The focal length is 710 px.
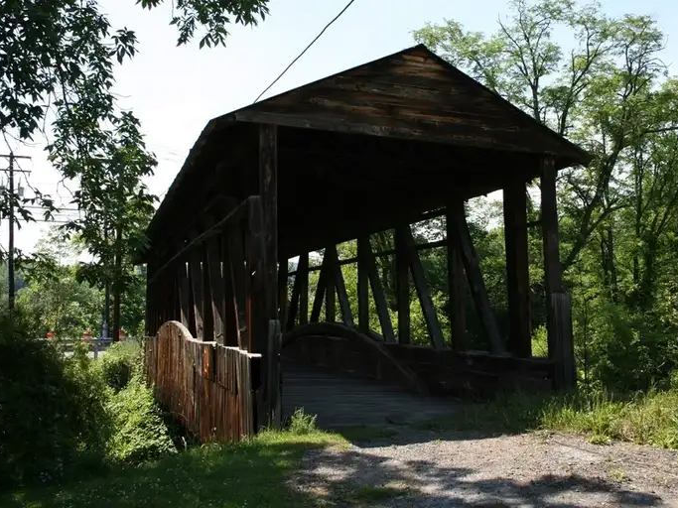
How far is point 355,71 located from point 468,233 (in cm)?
304

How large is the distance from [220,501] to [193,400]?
6546mm

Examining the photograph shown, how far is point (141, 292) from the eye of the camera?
5494 cm

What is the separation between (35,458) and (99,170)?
3.33 m

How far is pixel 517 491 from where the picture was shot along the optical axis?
4813mm

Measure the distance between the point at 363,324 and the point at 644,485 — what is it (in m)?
8.99

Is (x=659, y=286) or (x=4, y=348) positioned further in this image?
(x=659, y=286)

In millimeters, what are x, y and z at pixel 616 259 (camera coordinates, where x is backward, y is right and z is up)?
(-24238, 9472, -186)

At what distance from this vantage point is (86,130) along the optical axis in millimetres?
7517

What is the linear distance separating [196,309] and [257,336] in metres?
3.97

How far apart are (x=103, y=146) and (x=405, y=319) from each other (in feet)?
19.9

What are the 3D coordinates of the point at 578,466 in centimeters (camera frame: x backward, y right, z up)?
(-530, 178, -159)

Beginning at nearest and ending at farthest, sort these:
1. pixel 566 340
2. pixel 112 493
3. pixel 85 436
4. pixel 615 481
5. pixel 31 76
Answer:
pixel 615 481 → pixel 112 493 → pixel 31 76 → pixel 566 340 → pixel 85 436

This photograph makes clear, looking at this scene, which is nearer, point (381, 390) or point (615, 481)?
point (615, 481)

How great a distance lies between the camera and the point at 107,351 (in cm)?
2482

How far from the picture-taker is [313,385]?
11729mm

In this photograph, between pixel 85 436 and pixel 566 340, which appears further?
pixel 85 436

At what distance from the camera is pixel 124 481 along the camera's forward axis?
6242 millimetres

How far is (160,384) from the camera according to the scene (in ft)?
50.8

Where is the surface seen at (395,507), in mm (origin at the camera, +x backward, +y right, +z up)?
(-4595, 365, -1635)

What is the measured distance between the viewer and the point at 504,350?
9346mm

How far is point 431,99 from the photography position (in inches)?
333

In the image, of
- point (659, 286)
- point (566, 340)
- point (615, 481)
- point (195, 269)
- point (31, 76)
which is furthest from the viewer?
point (659, 286)
